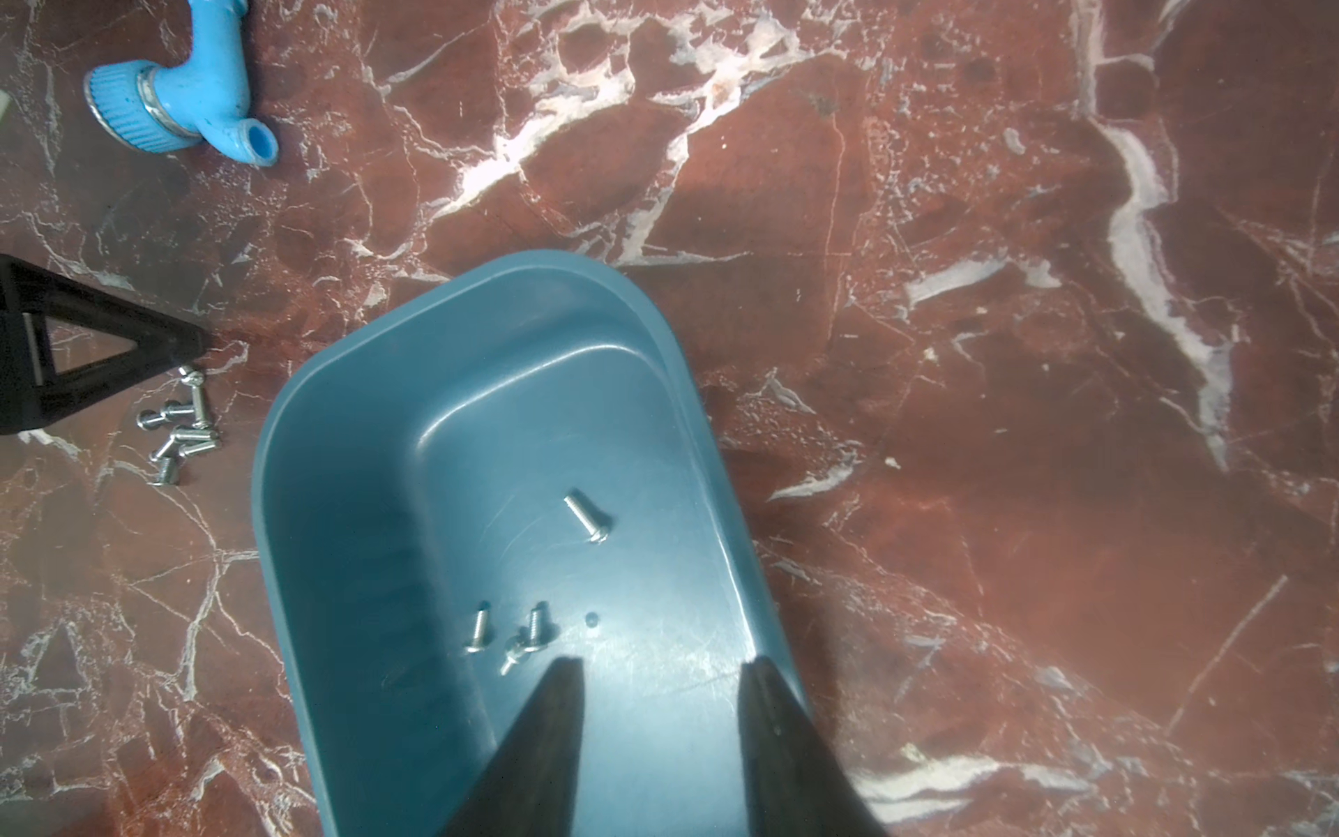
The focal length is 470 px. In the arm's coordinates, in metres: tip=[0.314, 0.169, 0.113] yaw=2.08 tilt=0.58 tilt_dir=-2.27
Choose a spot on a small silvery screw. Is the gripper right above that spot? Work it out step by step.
Small silvery screw: at (588, 515)
Where the gripper would land: (717, 565)
Gap right in the picture ≈ -0.056 m
Gap up in the picture ≈ 0.016 m
Picture right, in the arm's axes = (cos(yaw), sin(yaw)) = (cos(2.08), sin(2.08)) = (-0.487, 0.873)
Picture up, in the arm's axes = (-sin(yaw), cos(yaw)) = (-0.873, -0.487)
Move = gap right × picture right + gap up × picture up = -0.056 × (-0.487, 0.873) + 0.016 × (-0.873, -0.487) = (0.013, -0.057) m
Goal = tip + move = (0.314, 0.169) + (0.013, -0.057) = (0.327, 0.112) m
Distance to move = √(0.013² + (-0.057)²) = 0.058 m
Lined up (within 0.02 m)? 0.058 ≥ 0.02, so no
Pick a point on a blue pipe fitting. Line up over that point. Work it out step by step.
Blue pipe fitting: at (164, 109)
Where the gripper would land: (717, 565)
Gap right in the picture ≈ -0.278 m
Gap up in the picture ≈ 0.203 m
Picture right, in the arm's axes = (cos(yaw), sin(yaw)) = (cos(2.08), sin(2.08)) = (-0.487, 0.873)
Picture up, in the arm's axes = (-sin(yaw), cos(yaw)) = (-0.873, -0.487)
Move = gap right × picture right + gap up × picture up = -0.278 × (-0.487, 0.873) + 0.203 × (-0.873, -0.487) = (-0.042, -0.342) m
Goal = tip + move = (0.314, 0.169) + (-0.042, -0.342) = (0.272, -0.173) m
Distance to move = √((-0.042)² + (-0.342)²) = 0.345 m
Lined up before the move (within 0.02 m)? 0.345 ≥ 0.02, so no
